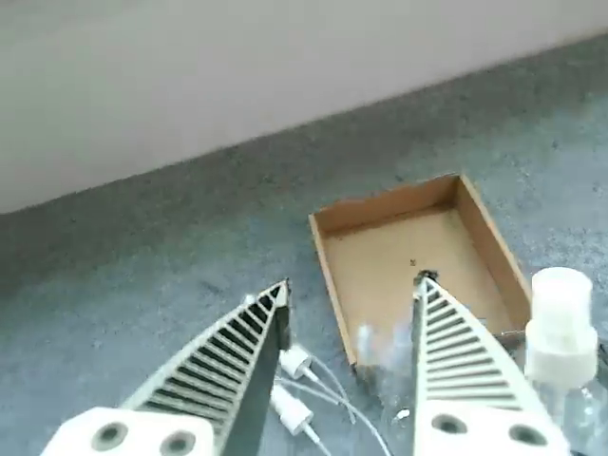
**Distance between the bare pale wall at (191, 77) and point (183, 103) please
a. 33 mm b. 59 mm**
a

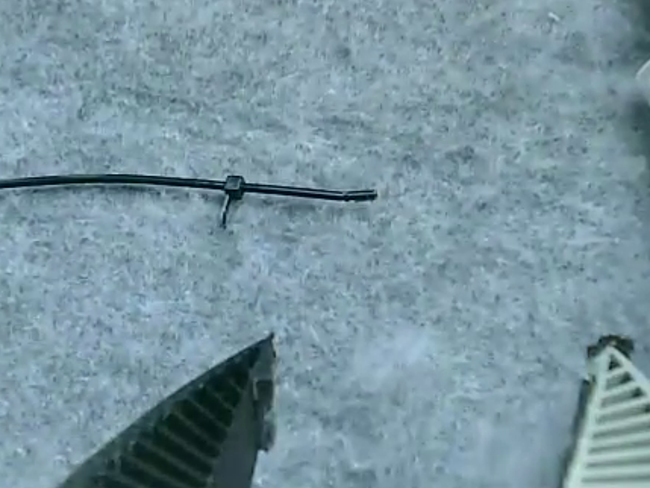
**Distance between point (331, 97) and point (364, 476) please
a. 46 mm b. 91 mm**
b

